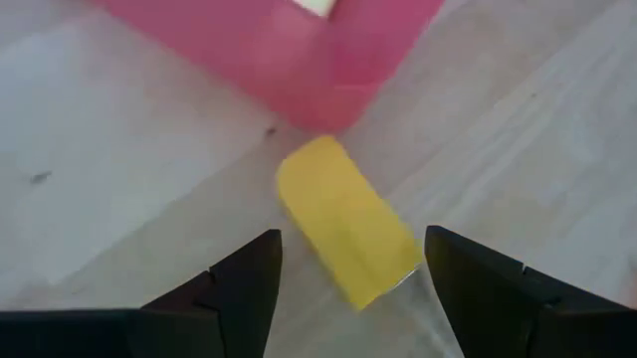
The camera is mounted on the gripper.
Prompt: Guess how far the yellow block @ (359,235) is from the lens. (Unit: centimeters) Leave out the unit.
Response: 11.6

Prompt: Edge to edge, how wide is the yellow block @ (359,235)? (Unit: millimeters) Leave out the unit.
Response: 31

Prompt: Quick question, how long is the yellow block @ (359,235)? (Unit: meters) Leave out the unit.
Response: 0.062

